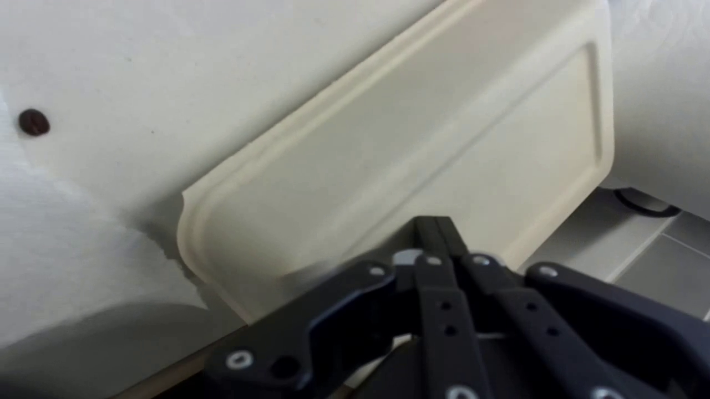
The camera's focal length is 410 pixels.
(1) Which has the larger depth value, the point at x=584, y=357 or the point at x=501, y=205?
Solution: The point at x=501, y=205.
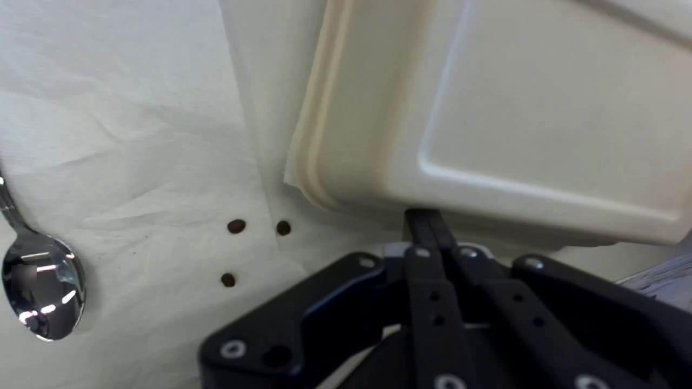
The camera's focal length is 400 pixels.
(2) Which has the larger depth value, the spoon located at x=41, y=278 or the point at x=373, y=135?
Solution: The spoon located at x=41, y=278.
